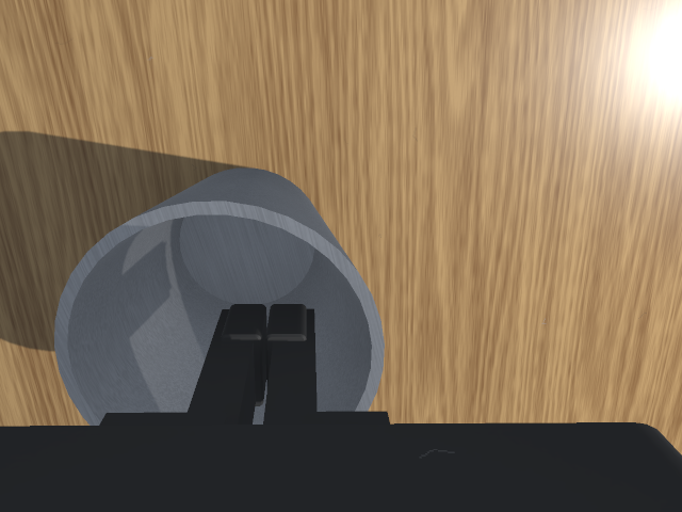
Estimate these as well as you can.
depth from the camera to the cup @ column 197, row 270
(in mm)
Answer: The cup @ column 197, row 270 sits about 203 mm away.
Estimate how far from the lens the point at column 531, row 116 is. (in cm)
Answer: 19.4 cm or so.
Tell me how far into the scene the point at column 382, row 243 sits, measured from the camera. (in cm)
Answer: Approximately 20.8 cm.
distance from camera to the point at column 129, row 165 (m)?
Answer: Estimated at 0.191 m.
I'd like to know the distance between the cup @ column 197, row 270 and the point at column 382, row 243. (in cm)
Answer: I get 6.7 cm.
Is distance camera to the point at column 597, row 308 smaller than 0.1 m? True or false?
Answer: false
